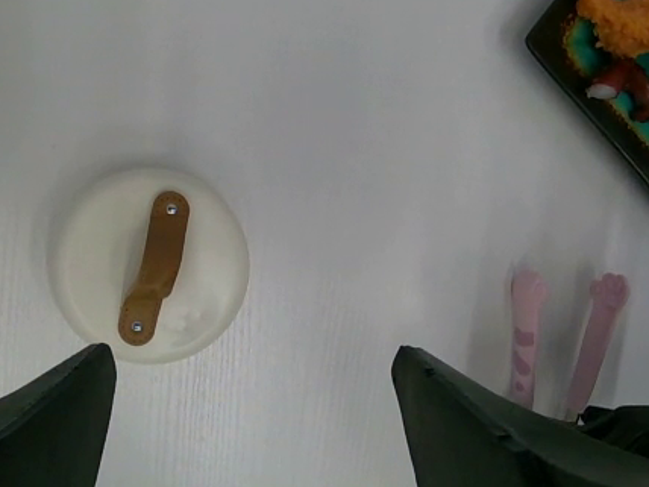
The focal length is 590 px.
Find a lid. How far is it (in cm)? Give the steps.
Location: (150, 266)
Opposite edges: (50, 265), (247, 265)
Span in pixels = 247 − 50 = 197 px
Actual span ≈ 10.3 cm
Distance from the camera = focal length × actual span / span in pixels = 590 × 10.3 / 197 = 30.8 cm
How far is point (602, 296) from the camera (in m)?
0.413
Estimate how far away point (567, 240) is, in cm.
40.0
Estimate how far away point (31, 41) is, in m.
0.300
